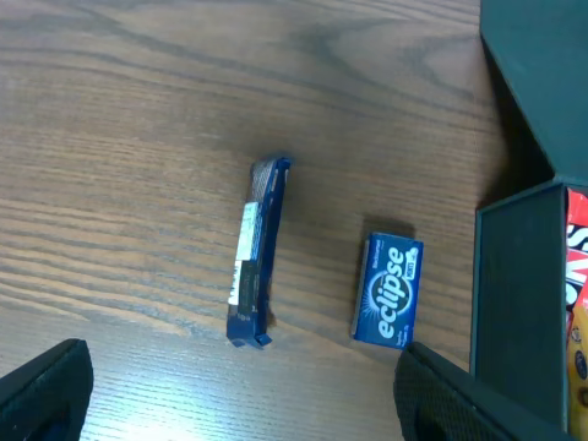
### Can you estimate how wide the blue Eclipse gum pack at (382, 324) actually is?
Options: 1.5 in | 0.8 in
1.5 in

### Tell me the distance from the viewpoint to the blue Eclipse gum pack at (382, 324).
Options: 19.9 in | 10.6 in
10.6 in

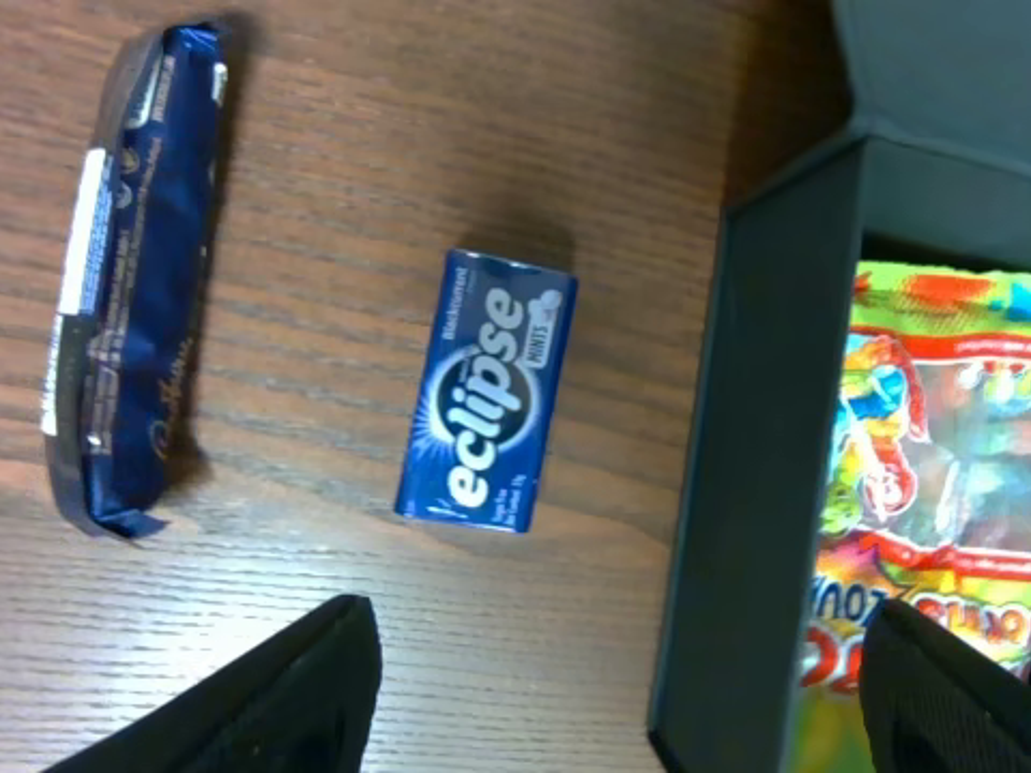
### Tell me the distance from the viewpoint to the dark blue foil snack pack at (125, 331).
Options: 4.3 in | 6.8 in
6.8 in

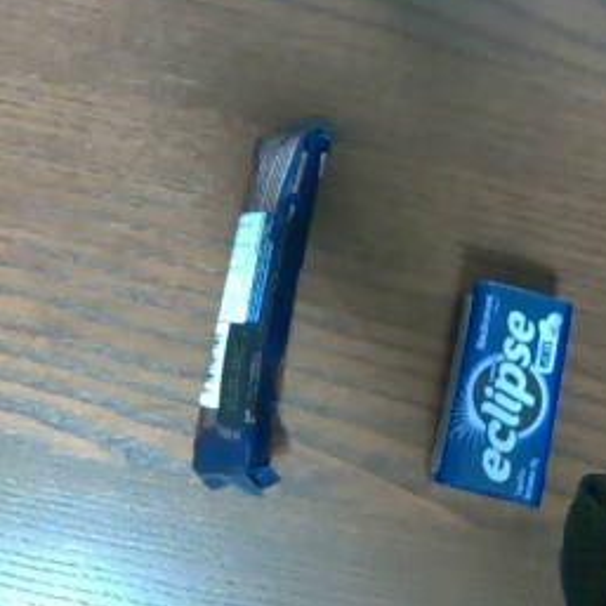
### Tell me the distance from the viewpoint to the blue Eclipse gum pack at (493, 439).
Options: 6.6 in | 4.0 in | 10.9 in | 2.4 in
10.9 in

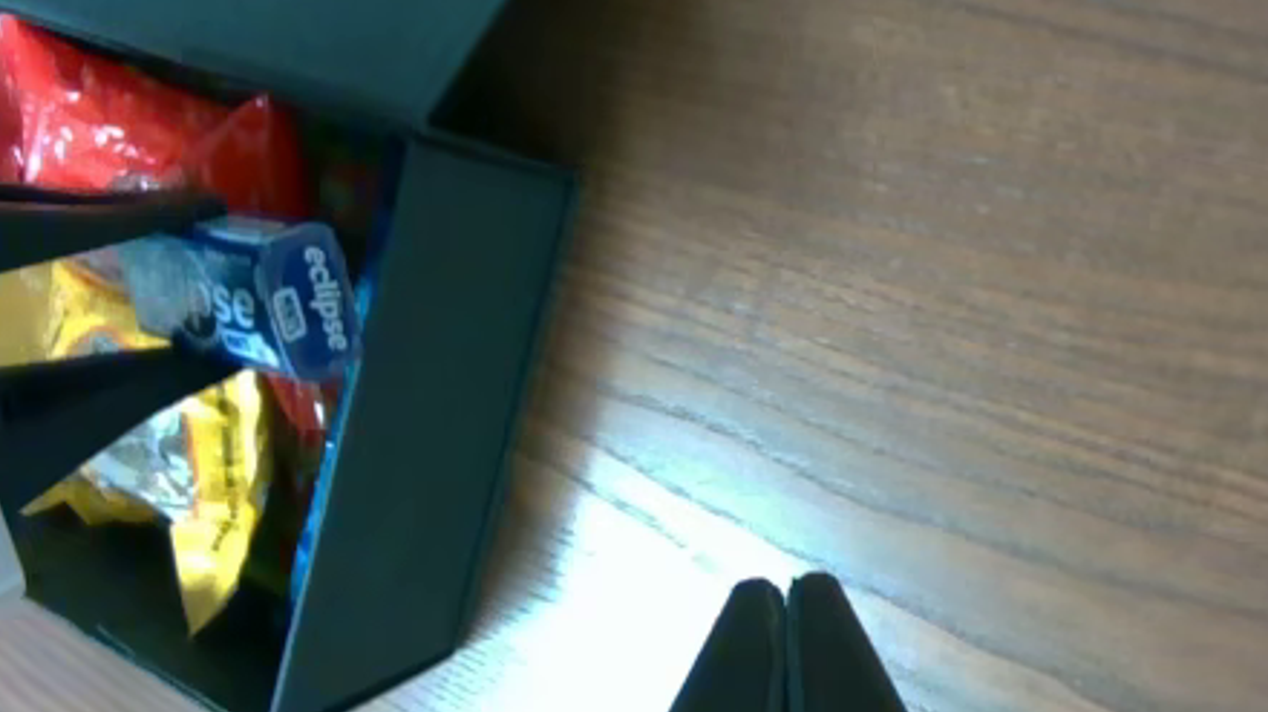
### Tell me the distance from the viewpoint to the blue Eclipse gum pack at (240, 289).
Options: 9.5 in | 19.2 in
9.5 in

